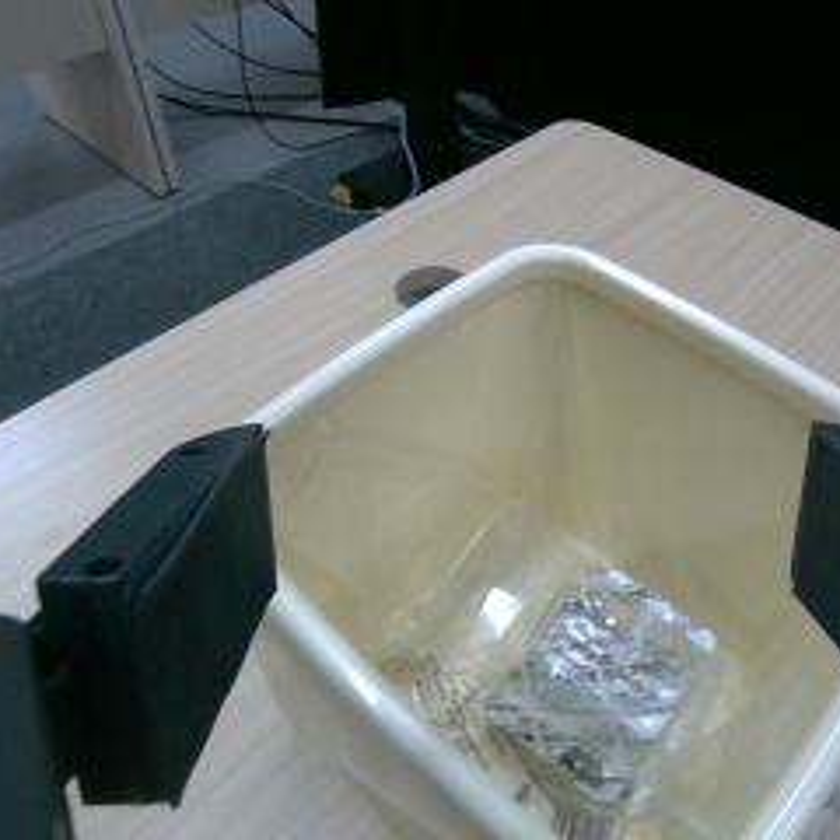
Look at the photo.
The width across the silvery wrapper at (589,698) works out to 8.3 centimeters.
